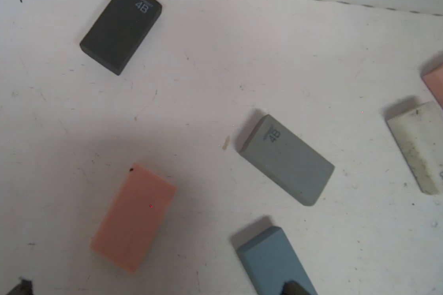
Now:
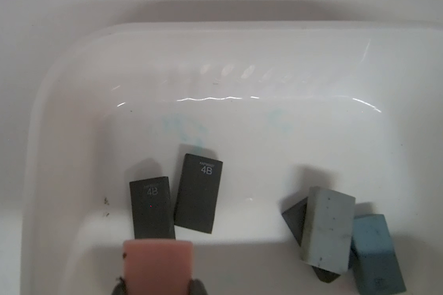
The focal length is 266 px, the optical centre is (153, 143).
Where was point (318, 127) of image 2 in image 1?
out of view
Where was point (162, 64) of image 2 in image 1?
out of view
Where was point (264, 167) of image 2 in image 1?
out of view
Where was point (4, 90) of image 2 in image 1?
out of view
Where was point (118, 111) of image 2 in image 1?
out of view
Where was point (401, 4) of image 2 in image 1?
out of view
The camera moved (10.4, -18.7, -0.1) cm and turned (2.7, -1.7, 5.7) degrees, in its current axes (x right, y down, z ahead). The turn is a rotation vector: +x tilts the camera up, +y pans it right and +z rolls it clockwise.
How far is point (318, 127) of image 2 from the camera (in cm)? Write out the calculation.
Same point in image 1: out of view, so can't triangulate
Depth ~ 19.1 cm
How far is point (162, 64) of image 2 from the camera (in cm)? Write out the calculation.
Same point in image 1: out of view, so can't triangulate
Depth ~ 15.7 cm
